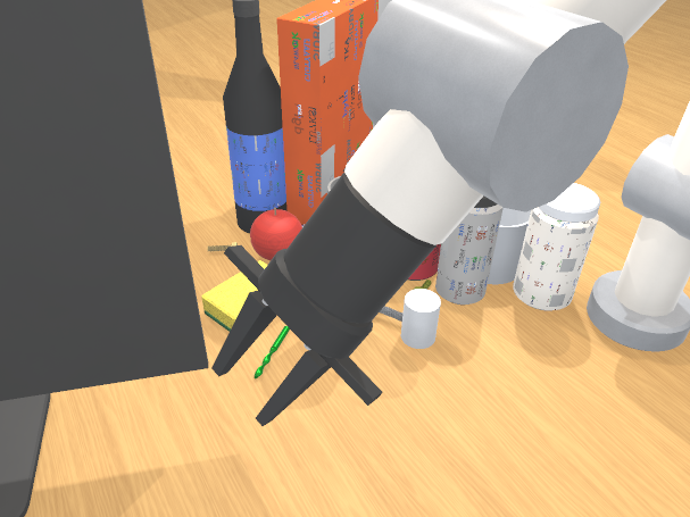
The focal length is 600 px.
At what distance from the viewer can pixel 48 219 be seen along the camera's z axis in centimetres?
41.2

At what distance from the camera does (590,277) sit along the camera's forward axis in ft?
2.504

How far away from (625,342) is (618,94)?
465 mm

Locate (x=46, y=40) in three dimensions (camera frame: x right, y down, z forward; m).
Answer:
(-0.173, -0.127, 0.345)

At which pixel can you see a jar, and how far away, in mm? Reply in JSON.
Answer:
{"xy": [468, 255], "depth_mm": 666}

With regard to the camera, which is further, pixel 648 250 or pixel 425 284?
pixel 425 284

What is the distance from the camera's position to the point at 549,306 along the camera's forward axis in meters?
0.700

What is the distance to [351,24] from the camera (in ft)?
2.352

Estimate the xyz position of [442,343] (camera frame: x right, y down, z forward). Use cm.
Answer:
(10.9, 9.5, 66.6)

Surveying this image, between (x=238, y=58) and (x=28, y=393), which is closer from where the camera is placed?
(x=28, y=393)

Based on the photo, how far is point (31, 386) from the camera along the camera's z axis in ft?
1.635

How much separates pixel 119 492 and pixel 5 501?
9.2 cm

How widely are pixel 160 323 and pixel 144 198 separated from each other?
11.9cm

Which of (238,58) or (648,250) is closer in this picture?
(648,250)

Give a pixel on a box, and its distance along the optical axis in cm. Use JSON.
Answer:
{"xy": [323, 90], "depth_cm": 70.1}

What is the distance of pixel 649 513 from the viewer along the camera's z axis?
50.9 cm

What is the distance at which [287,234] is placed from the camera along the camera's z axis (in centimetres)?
74.3

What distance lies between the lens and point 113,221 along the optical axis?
1.392 feet

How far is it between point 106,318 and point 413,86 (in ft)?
1.078
